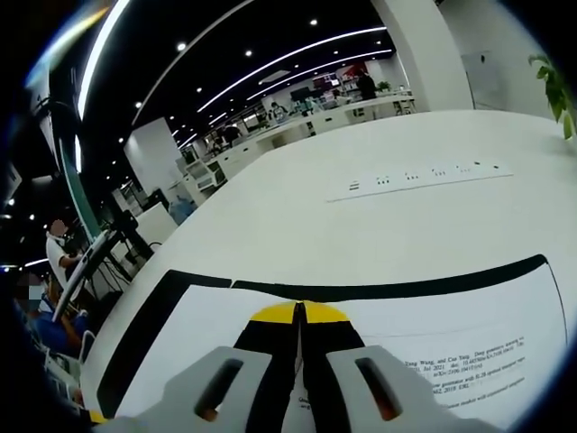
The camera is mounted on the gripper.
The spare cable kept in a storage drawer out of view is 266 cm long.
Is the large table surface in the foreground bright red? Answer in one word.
No
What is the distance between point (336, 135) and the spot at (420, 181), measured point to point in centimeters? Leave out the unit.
47.7
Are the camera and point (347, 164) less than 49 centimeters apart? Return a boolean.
true
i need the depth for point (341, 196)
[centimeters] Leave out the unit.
24.7
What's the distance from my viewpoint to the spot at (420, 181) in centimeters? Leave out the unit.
19.8
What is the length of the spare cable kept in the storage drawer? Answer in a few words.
266 cm
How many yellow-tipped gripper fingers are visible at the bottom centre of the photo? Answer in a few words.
Two fingers
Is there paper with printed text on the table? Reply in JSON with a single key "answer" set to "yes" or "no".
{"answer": "yes"}
